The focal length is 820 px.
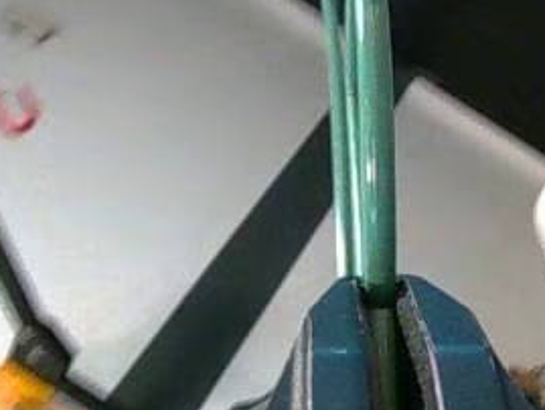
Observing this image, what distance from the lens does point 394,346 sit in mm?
96

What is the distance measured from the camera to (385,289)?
0.103 metres

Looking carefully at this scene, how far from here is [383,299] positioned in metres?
0.103

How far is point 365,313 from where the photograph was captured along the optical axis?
99mm

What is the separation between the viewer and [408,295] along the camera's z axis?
0.098 meters

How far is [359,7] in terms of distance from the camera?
11.3 centimetres

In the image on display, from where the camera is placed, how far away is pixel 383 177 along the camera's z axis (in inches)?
4.22
